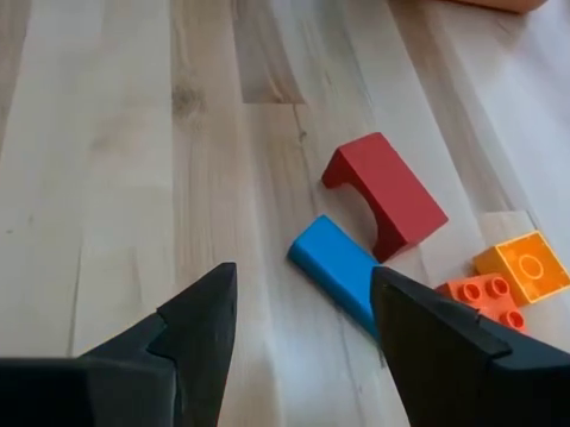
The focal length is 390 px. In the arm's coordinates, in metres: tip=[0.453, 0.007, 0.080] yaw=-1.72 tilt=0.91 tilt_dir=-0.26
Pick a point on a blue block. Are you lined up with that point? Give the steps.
Blue block: pixel (334, 272)
Where the gripper would land if lowered straight down: (267, 346)
Gap right in the picture ≈ 0.030 m
Gap up in the picture ≈ 0.032 m
Picture right, in the arm's axes = (cos(yaw), sin(yaw)) = (cos(-1.72), sin(-1.72)) = (-0.149, -0.989)
Picture up, in the arm's axes = (-sin(yaw), cos(yaw)) = (0.989, -0.149)
Move = gap right · picture right + gap up · picture up = 0.030 · (-0.149, -0.989) + 0.032 · (0.989, -0.149) = (0.027, -0.034) m
Goal = tip + move = (0.453, 0.007) + (0.027, -0.034) = (0.480, -0.027) m
Length of the move = √(0.027² + (-0.034)²) = 0.043 m
Lined up (within 0.02 m)? 0.043 ≥ 0.02, so no
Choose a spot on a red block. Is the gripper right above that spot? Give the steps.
Red block: pixel (384, 193)
Where the gripper would land if lowered straight down: (267, 346)
Gap right in the picture ≈ 0.053 m
Gap up in the picture ≈ 0.069 m
Picture right, in the arm's axes = (cos(yaw), sin(yaw)) = (cos(-1.72), sin(-1.72)) = (-0.149, -0.989)
Picture up, in the arm's axes = (-sin(yaw), cos(yaw)) = (0.989, -0.149)
Move = gap right · picture right + gap up · picture up = 0.053 · (-0.149, -0.989) + 0.069 · (0.989, -0.149) = (0.060, -0.063) m
Goal = tip + move = (0.453, 0.007) + (0.060, -0.063) = (0.513, -0.056) m
Length of the move = √(0.060² + (-0.063)²) = 0.087 m
Lined up (within 0.02 m)? 0.087 ≥ 0.02, so no
